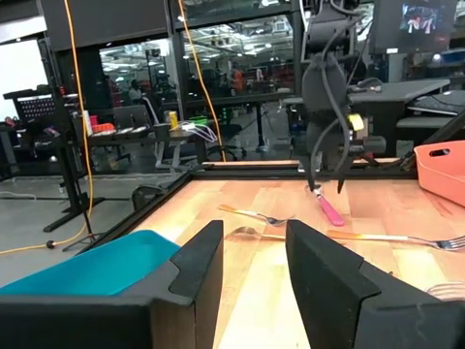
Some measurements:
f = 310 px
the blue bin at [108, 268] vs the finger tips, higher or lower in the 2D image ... Lower.
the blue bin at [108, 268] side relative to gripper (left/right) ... Left.
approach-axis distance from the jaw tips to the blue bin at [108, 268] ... 26.0 cm.
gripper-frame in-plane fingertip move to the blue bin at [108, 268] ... 16.9 cm left, 20.5 cm down.
